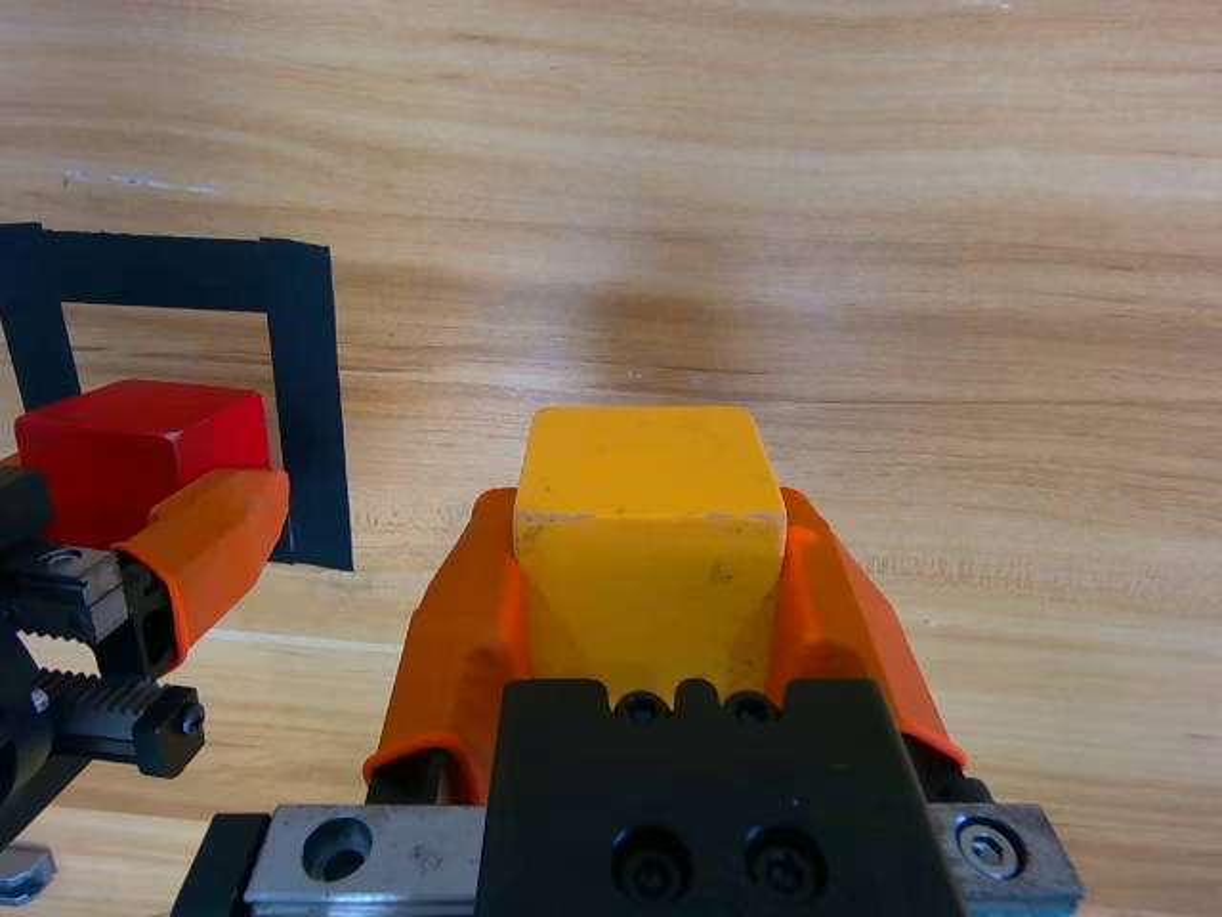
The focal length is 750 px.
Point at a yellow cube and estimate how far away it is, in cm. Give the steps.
Position in the image: (652, 507)
Endpoints: (516, 554), (781, 554)
Size in pixels = 781 - 516 = 265 px
Real size ≈ 4.0 cm
Depth = focal length · real size / size in pixels = 750 · 4.0 / 265 = 11.3 cm
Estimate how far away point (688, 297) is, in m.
0.204
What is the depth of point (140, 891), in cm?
31.0
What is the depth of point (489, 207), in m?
0.198
